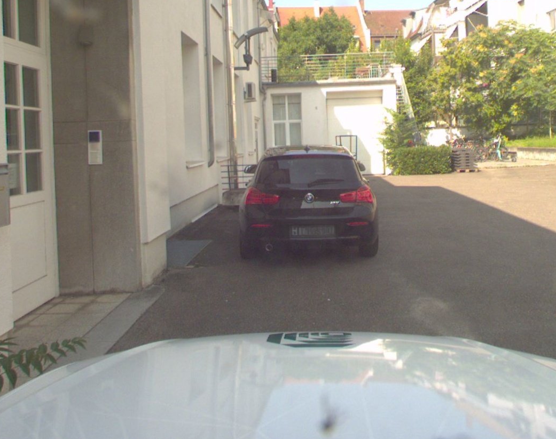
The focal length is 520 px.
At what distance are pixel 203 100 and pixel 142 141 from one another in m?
5.53

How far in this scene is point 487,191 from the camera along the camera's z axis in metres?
13.1

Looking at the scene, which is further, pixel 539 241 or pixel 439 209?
pixel 439 209

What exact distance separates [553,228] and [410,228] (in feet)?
7.21

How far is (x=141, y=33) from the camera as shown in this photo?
5.22m

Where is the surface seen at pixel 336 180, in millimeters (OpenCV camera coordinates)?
(702, -471, 6205)

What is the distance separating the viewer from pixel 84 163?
5277mm

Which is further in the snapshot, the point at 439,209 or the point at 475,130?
the point at 475,130

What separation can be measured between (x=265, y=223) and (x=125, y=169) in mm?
1728

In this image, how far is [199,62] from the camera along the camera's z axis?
10331 mm

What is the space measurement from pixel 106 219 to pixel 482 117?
87.6 ft

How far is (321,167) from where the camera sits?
6.26 metres

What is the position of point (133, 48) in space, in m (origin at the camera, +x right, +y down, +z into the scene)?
(-1.48, -1.72, 5.17)

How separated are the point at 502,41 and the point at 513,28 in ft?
4.42

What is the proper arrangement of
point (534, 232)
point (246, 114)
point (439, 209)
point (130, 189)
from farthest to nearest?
point (246, 114)
point (439, 209)
point (534, 232)
point (130, 189)

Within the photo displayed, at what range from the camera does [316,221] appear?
6.16 metres

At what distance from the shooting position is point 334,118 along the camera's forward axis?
22.3 meters

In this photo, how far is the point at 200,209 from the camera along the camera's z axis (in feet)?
34.3

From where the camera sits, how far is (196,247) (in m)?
7.53

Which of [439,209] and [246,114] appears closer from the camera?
[439,209]

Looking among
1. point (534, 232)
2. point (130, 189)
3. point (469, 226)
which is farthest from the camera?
point (469, 226)

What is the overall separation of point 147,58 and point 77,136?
42.0 inches

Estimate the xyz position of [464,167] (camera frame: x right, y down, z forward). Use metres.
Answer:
(7.35, -2.04, 19.97)
